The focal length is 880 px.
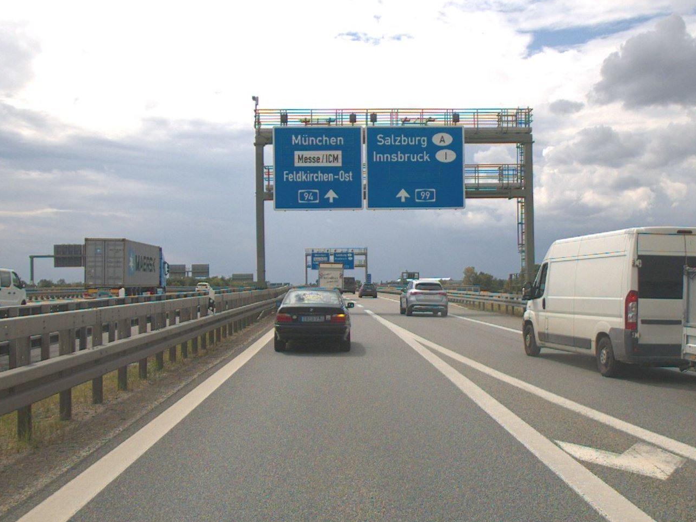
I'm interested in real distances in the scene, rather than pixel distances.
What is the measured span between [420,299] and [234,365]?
23755 mm

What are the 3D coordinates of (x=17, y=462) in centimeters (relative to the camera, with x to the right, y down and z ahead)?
(-286, 166, 764)

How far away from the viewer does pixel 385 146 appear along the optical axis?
46.9 meters

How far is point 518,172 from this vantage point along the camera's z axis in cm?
4856

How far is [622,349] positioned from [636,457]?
703 centimetres

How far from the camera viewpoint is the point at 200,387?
41.2 feet

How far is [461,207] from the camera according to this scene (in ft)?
154

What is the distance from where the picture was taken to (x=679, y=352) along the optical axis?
1358 cm

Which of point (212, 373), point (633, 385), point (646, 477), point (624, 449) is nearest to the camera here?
point (646, 477)

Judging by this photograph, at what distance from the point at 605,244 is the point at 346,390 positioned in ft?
18.9

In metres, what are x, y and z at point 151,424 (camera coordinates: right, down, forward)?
(-2.08, 1.65, 9.32)

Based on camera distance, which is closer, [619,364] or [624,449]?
[624,449]

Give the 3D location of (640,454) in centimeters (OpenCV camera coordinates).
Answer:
(264, 166, 785)

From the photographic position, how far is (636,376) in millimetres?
14204

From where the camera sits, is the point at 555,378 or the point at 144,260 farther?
the point at 144,260

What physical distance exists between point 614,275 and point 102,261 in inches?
1691

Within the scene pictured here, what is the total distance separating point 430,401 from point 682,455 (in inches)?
157

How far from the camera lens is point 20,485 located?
6744mm

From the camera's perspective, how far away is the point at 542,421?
9.61 m

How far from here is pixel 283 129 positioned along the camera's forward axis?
46.7 metres

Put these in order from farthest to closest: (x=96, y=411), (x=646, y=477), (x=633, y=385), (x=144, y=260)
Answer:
(x=144, y=260) → (x=633, y=385) → (x=96, y=411) → (x=646, y=477)

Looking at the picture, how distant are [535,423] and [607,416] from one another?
117 centimetres

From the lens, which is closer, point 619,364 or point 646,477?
point 646,477
